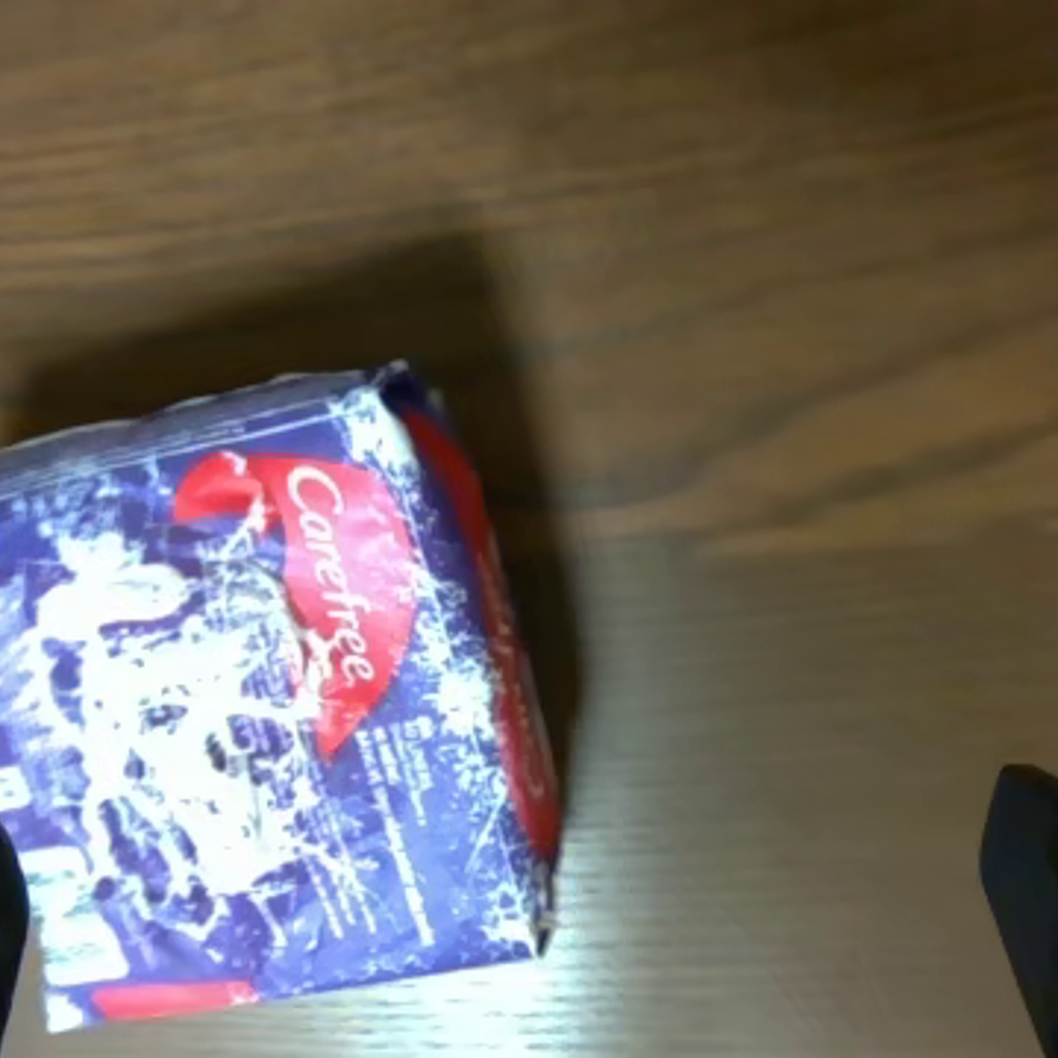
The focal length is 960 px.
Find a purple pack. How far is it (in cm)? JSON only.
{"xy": [218, 733], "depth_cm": 18.1}
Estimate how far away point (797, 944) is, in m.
0.24
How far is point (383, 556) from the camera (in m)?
0.17
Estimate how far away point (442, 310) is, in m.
0.22
